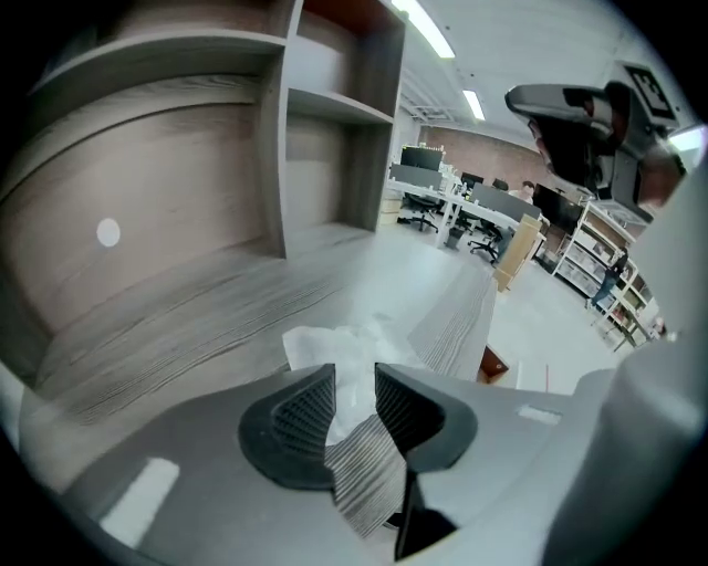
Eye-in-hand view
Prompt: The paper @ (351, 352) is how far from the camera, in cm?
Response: 15.1 cm

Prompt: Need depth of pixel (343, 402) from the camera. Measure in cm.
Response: 11.8 cm

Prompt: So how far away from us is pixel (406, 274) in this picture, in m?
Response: 0.288 m

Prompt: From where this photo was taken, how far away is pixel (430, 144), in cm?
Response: 387.3 cm

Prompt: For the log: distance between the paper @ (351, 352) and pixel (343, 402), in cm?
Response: 4.6 cm

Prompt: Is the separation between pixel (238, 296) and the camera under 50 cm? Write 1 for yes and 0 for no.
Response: 1

